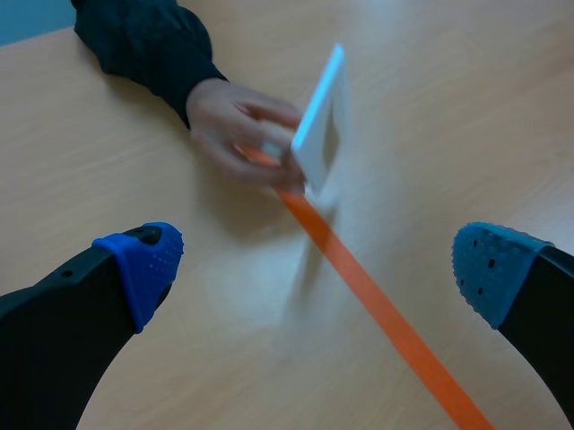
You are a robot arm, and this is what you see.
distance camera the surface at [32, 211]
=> 31.4 cm
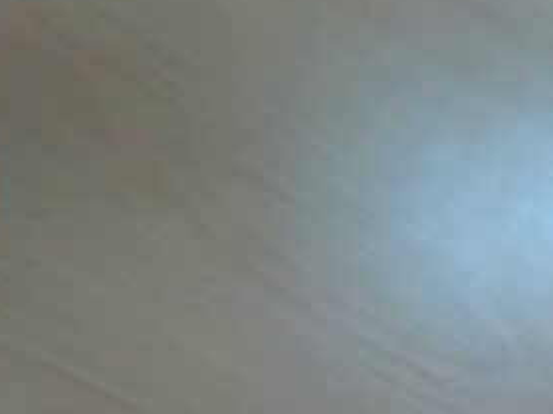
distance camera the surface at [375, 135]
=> 29.6 cm
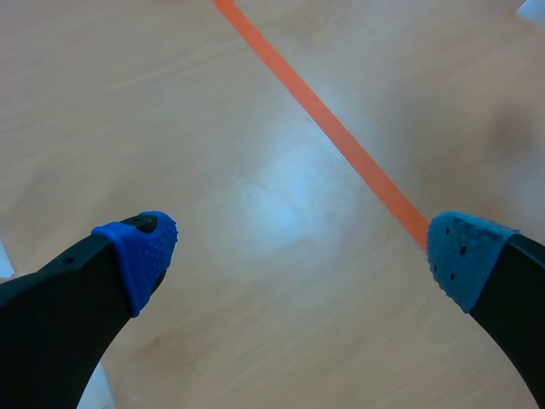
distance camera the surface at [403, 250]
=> 25.3 cm
